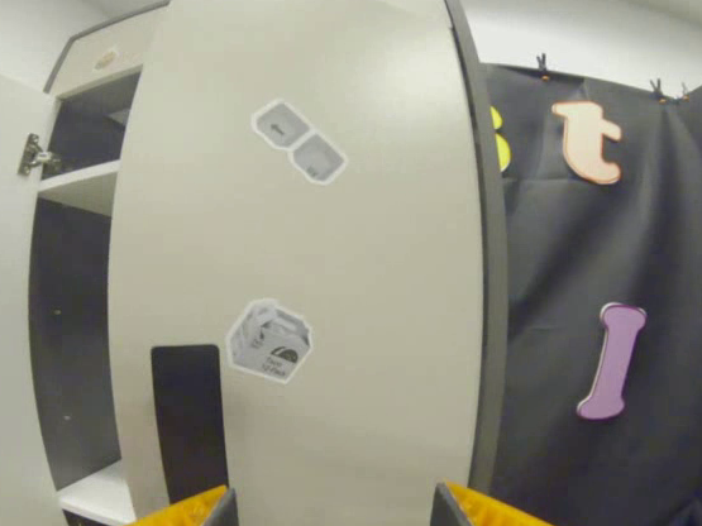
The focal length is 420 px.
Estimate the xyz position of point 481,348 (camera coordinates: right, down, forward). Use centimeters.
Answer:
(10.1, 7.1, 29.1)

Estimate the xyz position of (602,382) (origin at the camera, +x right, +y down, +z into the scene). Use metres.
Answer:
(0.583, 0.276, 0.756)

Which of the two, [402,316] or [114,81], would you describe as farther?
[114,81]

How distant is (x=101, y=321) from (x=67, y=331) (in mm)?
80

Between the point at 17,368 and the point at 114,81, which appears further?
the point at 114,81

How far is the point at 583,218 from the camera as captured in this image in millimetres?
824

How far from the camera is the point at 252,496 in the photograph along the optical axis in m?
0.243

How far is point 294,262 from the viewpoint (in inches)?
10.62

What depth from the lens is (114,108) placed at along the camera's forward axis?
46.0cm

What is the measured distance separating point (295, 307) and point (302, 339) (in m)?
0.025

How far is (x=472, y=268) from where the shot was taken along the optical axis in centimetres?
29.7

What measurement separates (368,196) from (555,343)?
711 millimetres

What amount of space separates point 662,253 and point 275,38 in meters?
0.958

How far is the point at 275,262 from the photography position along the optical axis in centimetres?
26.7

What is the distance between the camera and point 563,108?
34.38 inches

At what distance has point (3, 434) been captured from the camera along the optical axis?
0.916 ft

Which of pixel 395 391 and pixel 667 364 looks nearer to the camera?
pixel 395 391

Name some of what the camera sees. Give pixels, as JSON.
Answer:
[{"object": "handle", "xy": [187, 420]}]
